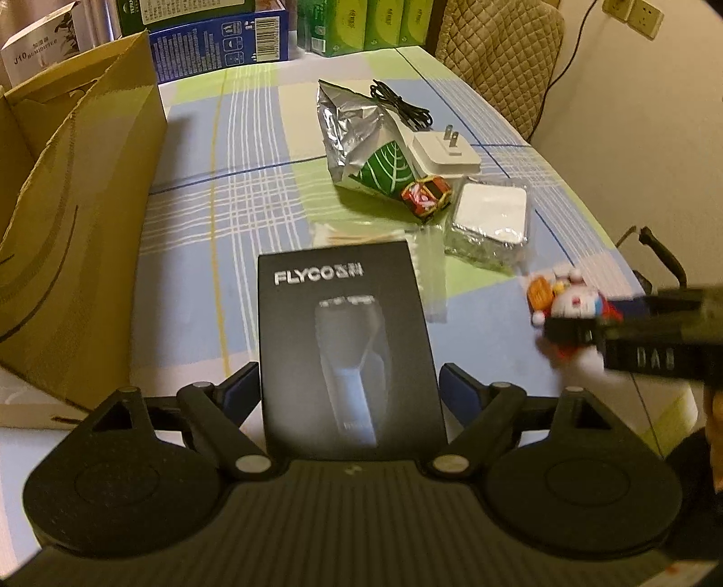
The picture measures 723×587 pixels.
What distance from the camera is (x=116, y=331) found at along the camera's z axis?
0.175m

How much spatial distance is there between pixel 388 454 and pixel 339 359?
44 millimetres

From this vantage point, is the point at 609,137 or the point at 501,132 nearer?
the point at 501,132

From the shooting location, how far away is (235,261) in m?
0.237

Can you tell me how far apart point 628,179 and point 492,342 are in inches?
29.94

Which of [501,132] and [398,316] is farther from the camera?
[501,132]

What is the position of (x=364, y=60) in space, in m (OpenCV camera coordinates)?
(0.019, -0.362, 0.456)

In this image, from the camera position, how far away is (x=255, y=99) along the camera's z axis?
0.363 meters

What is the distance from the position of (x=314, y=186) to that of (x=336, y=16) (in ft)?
1.137

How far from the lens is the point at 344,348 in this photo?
0.138m

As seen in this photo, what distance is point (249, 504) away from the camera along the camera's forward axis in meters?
0.048

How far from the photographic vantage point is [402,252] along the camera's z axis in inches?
6.23

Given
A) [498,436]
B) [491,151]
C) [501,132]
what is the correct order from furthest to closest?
[501,132]
[491,151]
[498,436]

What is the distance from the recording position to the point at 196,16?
0.323 m

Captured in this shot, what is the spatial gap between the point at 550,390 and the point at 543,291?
7.3 cm

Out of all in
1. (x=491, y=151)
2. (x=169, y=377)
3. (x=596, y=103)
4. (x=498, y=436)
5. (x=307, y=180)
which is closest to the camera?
(x=498, y=436)

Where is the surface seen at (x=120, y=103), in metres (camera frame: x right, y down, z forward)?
(-0.180, -0.142, 0.186)

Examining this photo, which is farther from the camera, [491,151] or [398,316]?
[491,151]

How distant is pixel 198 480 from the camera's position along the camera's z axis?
0.169ft

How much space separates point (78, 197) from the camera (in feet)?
0.451

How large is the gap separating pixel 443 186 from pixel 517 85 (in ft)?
2.390

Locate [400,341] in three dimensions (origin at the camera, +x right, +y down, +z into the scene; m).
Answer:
(0.020, 0.023, 0.139)

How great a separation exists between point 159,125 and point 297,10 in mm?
342
